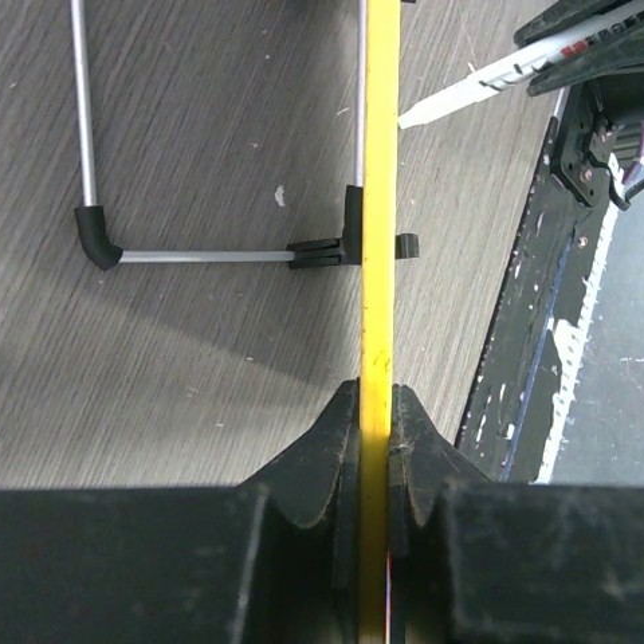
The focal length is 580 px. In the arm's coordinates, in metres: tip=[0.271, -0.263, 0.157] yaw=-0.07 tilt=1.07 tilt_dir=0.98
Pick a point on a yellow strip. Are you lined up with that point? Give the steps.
Yellow strip: pixel (380, 140)
Going straight down, the gripper lands at: (159, 364)
Error right in the picture: about -0.029 m (measured in the arm's xy plane; from this camera angle, the point appears right of the landing spot)
Error up in the picture: about 0.051 m
Picture right, in the arm's axes = (cos(yaw), sin(yaw)) = (cos(-0.07), sin(-0.07)) = (0.998, -0.070)
Picture up, in the arm's axes = (-sin(yaw), cos(yaw)) = (0.070, 0.998)
Move = error right * picture right + error up * picture up = -0.029 * (0.998, -0.070) + 0.051 * (0.070, 0.998) = (-0.025, 0.053) m
Goal = tip + move = (0.271, -0.263) + (-0.025, 0.053) = (0.246, -0.210) m
Length of the move = sqrt((-0.025)^2 + 0.053^2) = 0.059 m
Lined up (within 0.02 m)? 0.059 >= 0.02, so no
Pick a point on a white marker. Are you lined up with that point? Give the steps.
White marker: pixel (502, 74)
Going straight down, the gripper lands at: (159, 364)
Error right in the picture: about 0.072 m
Error up in the picture: about 0.106 m
Picture right, in the arm's axes = (cos(yaw), sin(yaw)) = (cos(-0.07), sin(-0.07)) = (0.998, -0.070)
Picture up, in the arm's axes = (-sin(yaw), cos(yaw)) = (0.070, 0.998)
Move = error right * picture right + error up * picture up = 0.072 * (0.998, -0.070) + 0.106 * (0.070, 0.998) = (0.079, 0.101) m
Goal = tip + move = (0.271, -0.263) + (0.079, 0.101) = (0.350, -0.162) m
Length of the move = sqrt(0.079^2 + 0.101^2) = 0.128 m
Lined up (within 0.02 m)? 0.128 >= 0.02, so no
